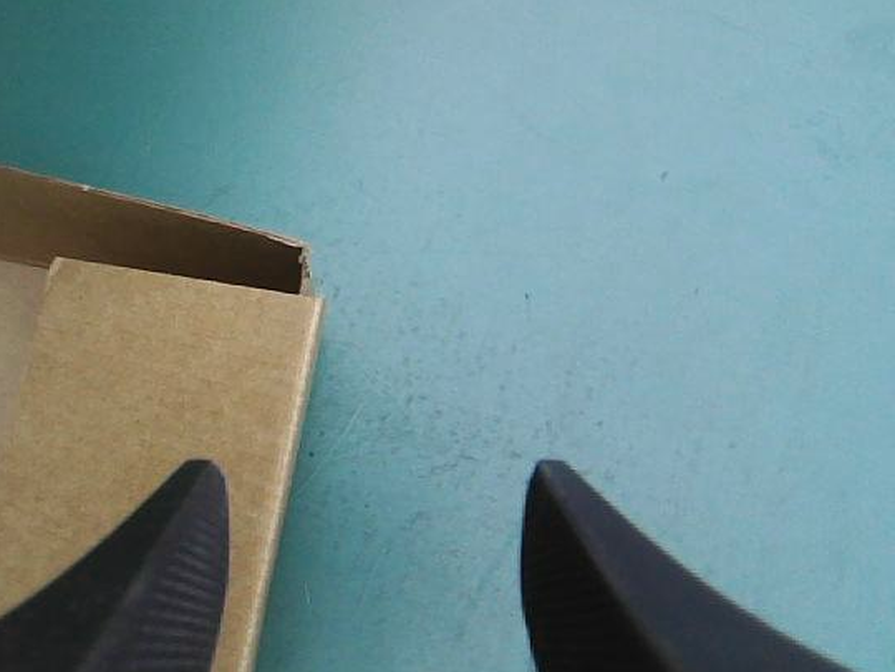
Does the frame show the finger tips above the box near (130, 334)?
no
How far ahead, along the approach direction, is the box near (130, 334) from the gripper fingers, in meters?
0.110
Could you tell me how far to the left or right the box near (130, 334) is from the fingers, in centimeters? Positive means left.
6.8
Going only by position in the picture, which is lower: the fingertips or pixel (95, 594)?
pixel (95, 594)
